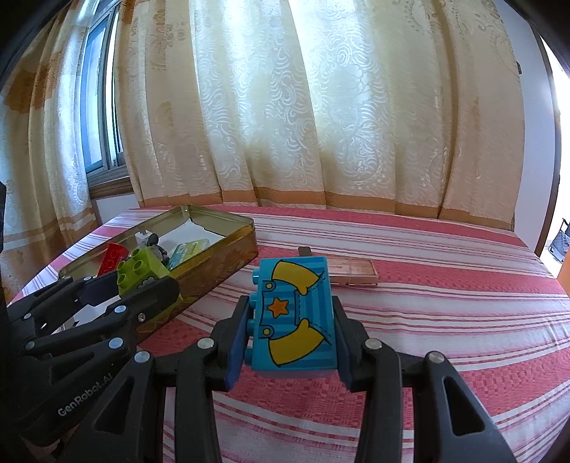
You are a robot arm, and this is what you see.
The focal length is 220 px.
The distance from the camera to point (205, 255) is 23.1 cm.
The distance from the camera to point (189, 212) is 39.5 cm.
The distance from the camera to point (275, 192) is 47.7 cm.
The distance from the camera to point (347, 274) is 24.1 cm.
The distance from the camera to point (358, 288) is 23.9 cm.
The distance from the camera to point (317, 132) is 39.6 cm.
